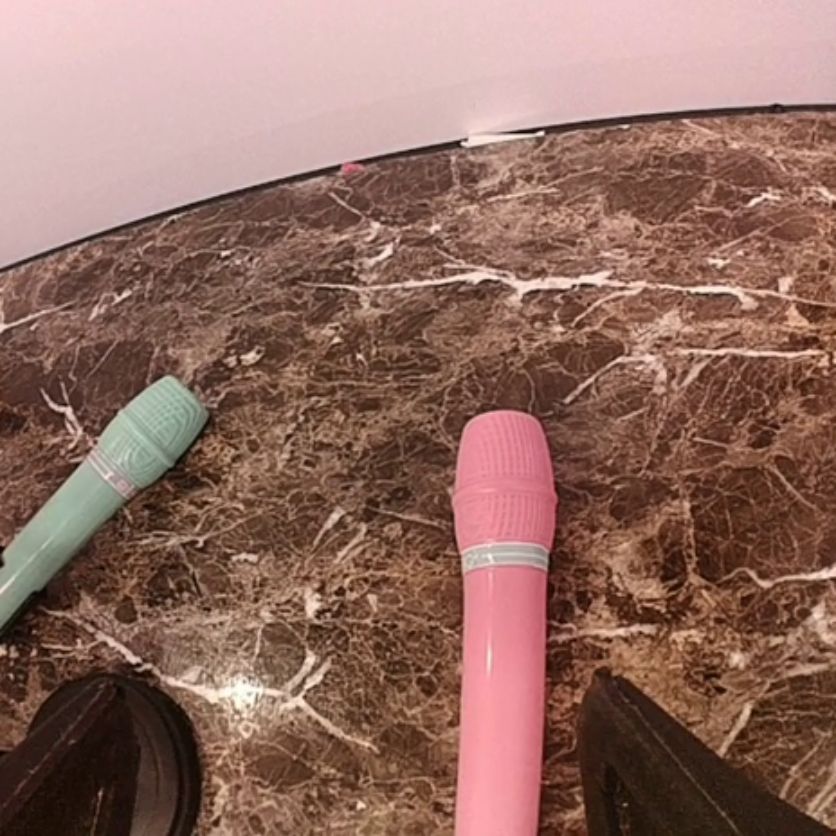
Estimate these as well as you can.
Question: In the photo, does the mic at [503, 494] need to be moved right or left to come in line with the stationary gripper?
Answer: Left

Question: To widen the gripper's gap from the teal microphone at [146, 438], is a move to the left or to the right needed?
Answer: Right

